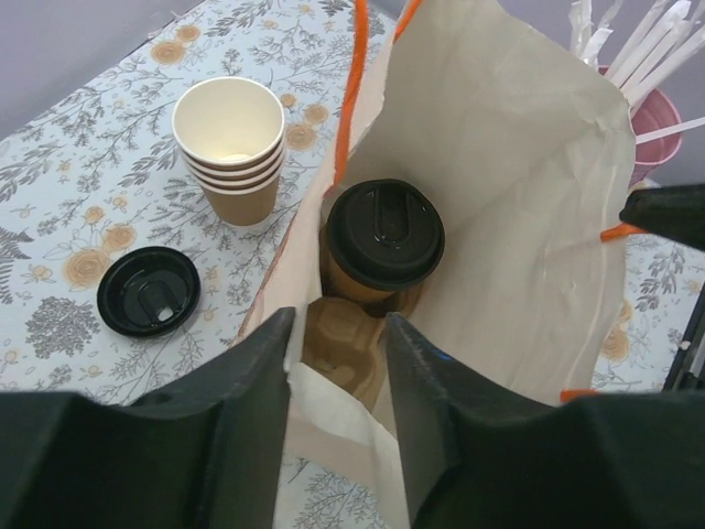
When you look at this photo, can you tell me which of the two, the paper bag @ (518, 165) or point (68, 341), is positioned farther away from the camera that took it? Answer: point (68, 341)
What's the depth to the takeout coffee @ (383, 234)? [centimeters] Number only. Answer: 28.2
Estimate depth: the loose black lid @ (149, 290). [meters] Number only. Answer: 0.405
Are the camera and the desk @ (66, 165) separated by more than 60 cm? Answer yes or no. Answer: no
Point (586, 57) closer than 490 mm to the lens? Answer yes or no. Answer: yes
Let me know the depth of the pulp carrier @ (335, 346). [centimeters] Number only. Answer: 36.0
